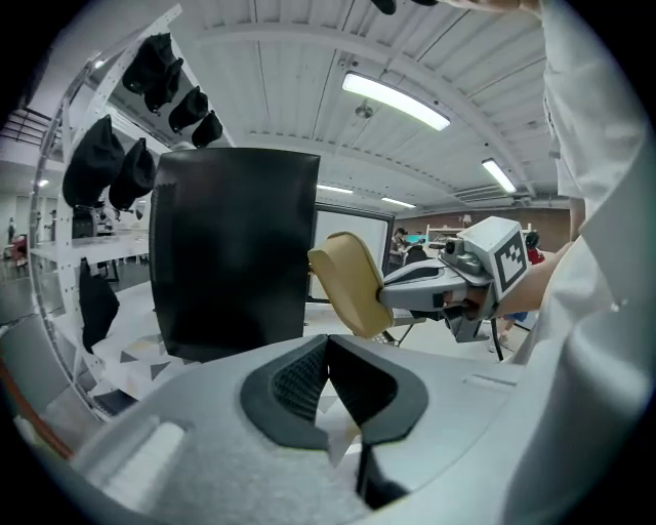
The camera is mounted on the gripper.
Quick one: the container at (346, 283) nearer the lens than the black fridge wall at (231, 246)? Yes or no?
Answer:
Yes
What's the depth of point (236, 216) in this frame, in inches? A rough figure will do.
Answer:
Depth: 10 inches.
distance from camera to point (372, 244), in inches? A rough figure will do.
Answer:
Close to 28 inches.
Report the depth value at point (217, 264). Answer in inches. A rough figure will do.
Answer:
10 inches.
i need the depth for point (235, 168)
Answer in inches. A rough figure will do.
Answer:
It's about 9 inches away.
Depth-wise, which is further back, point (323, 197) or point (326, 259)?
Answer:
The more distant is point (323, 197).
what depth is point (390, 169) at
Answer in inches. A rough figure will do.
Answer:
Roughly 120 inches.
